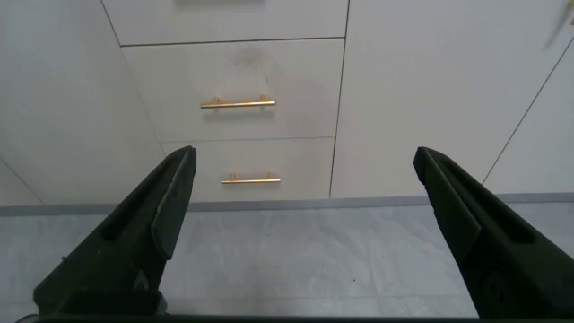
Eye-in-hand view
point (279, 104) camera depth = 63.2 cm
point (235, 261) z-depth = 82.8 cm
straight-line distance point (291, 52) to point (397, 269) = 62.7 cm
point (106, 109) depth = 62.7 cm
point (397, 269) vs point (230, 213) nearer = Point (397, 269)
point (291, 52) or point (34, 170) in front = Point (291, 52)
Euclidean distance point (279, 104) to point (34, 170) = 69.2 cm
